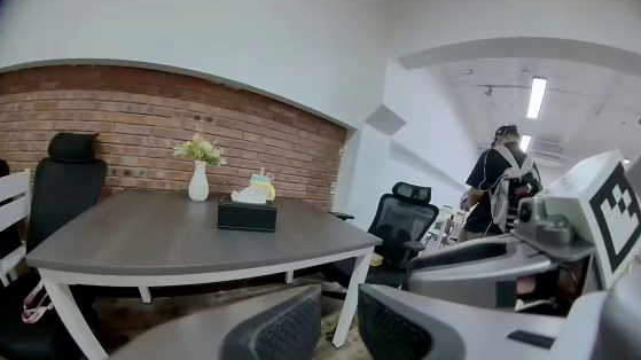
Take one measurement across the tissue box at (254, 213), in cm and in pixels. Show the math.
Actual span: about 20.1 cm
Edges: (218, 211), (276, 215)
Span in the image = sqrt((276 - 218)^2 + (215 - 211)^2) = 58 px
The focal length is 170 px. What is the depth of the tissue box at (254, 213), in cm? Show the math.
Distance = focal length * actual span / span in the image = 170 * 20.1 / 58 = 58.9 cm
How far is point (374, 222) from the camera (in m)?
1.498
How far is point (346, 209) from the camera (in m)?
1.478
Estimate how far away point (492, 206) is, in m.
0.803
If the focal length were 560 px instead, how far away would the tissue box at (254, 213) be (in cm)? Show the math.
Distance = focal length * actual span / span in the image = 560 * 20.1 / 58 = 194.1 cm
